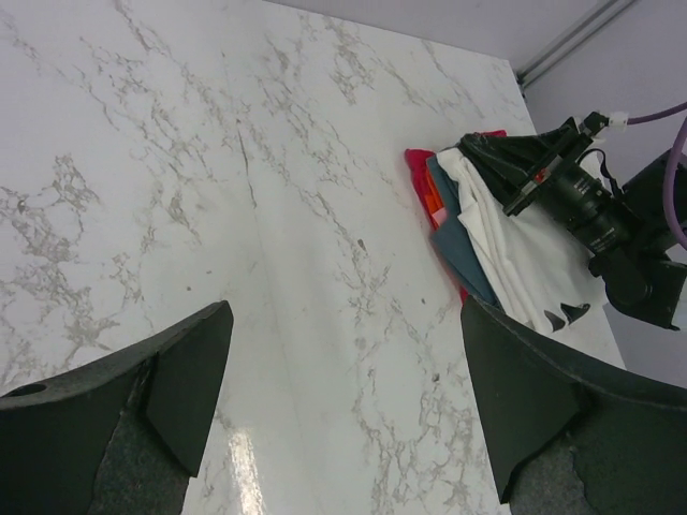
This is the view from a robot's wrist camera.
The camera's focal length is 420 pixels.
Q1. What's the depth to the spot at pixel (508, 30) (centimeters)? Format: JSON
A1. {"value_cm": 66.3}

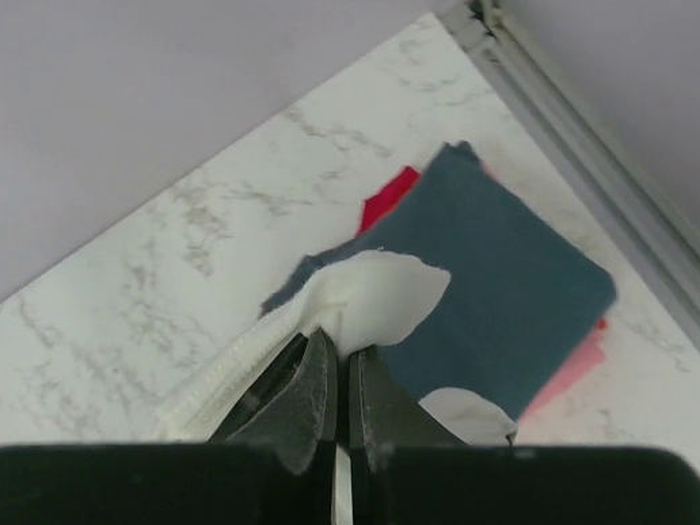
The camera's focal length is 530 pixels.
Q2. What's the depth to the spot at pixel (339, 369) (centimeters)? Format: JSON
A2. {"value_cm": 11.7}

